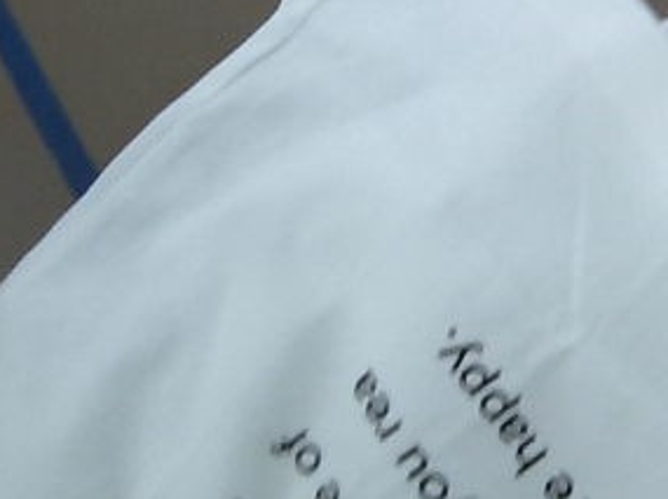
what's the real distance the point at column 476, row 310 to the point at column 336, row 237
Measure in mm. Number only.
43
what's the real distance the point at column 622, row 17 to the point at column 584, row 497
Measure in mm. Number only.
120
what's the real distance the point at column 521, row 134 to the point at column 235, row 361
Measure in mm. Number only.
96
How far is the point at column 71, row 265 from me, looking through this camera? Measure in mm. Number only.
318
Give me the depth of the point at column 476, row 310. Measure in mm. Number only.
272
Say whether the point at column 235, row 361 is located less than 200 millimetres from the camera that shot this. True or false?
False.
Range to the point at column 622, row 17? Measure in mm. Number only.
268
